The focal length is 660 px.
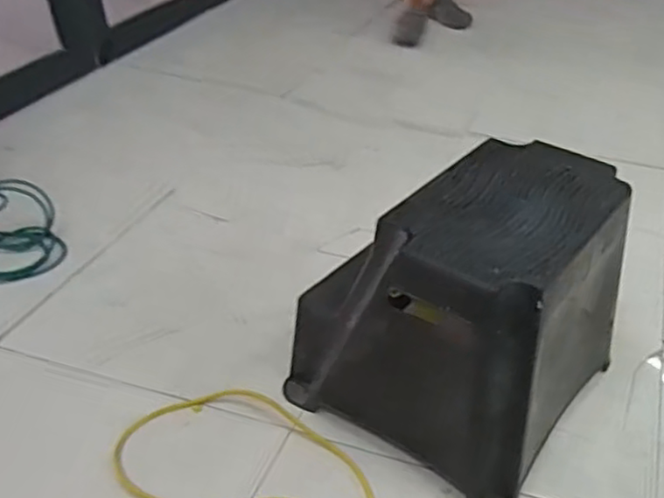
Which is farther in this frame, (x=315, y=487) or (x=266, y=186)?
(x=266, y=186)

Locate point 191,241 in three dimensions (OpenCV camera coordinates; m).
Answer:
(-0.311, -0.011, 1.568)

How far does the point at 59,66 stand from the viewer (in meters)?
2.152

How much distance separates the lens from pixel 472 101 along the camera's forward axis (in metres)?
2.154

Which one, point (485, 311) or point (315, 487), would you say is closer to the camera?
point (485, 311)

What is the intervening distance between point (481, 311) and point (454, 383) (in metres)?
0.130

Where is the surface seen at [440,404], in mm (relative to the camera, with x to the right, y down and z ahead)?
(153, 220, 909)

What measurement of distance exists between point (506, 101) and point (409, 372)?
1.506 metres

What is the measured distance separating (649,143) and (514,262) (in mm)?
1426

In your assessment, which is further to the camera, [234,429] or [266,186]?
[266,186]

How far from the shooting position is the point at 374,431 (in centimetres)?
109.7

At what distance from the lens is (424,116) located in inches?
81.11

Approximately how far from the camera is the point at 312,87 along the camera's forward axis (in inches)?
85.50

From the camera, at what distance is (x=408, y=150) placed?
74.59 inches

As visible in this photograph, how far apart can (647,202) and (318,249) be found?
2.672 ft

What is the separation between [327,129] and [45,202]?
0.765 meters

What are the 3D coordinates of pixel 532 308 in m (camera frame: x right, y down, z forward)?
(0.246, 0.072, 0.783)

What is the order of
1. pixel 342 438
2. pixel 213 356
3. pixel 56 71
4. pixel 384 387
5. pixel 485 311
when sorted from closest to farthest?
pixel 485 311
pixel 384 387
pixel 342 438
pixel 213 356
pixel 56 71

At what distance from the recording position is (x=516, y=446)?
0.886m

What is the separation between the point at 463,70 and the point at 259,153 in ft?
2.989

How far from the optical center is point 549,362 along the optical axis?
88.9 centimetres

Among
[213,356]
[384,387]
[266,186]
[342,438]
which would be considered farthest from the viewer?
[266,186]

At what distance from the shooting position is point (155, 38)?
242.6 cm
